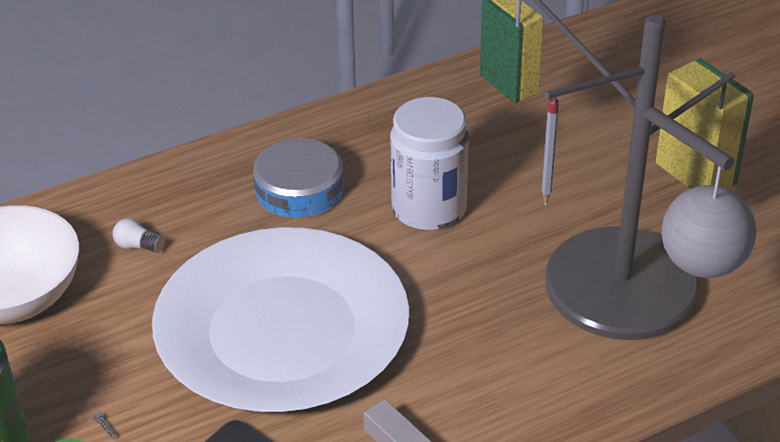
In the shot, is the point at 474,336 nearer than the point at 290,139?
Yes

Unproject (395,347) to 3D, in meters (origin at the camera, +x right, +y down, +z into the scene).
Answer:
(0.005, 0.106, 1.228)

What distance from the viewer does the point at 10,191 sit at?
2.658 meters

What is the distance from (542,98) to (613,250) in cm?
25.0

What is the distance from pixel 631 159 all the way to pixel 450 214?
0.693 ft

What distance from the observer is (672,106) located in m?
1.289

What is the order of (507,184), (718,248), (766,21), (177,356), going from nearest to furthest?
1. (718,248)
2. (177,356)
3. (507,184)
4. (766,21)

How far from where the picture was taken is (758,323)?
1.272 metres

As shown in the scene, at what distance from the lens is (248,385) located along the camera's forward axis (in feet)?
3.991

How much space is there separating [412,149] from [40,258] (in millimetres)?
352

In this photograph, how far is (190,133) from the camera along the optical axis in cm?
277.6

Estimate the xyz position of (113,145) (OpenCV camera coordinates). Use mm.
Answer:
(-519, -143, 2755)

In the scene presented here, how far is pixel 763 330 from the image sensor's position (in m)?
1.267

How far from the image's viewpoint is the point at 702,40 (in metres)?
1.588

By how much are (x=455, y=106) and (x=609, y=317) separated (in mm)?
236

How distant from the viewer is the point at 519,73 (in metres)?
1.314

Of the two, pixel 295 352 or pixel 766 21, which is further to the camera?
pixel 766 21
